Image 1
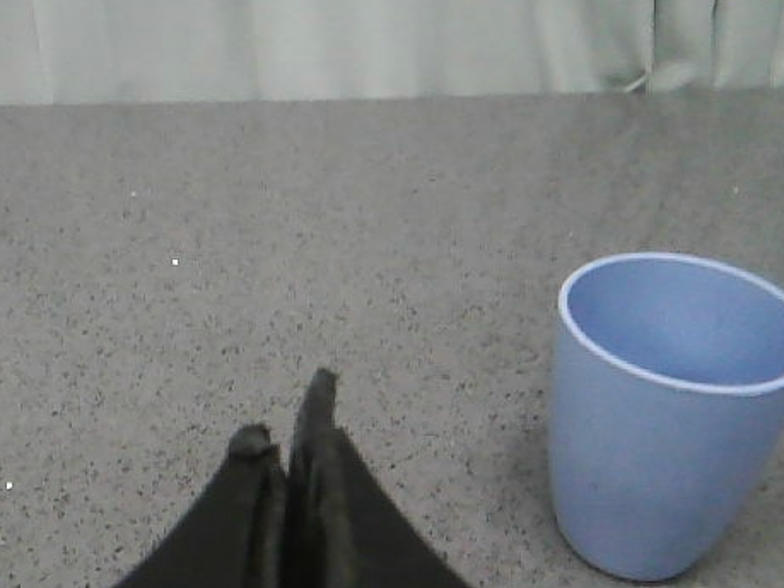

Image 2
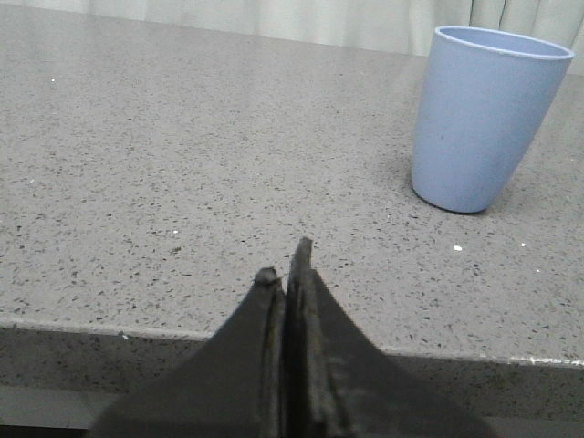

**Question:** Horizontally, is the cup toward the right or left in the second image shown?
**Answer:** Right.

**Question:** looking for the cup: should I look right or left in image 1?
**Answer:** Right.

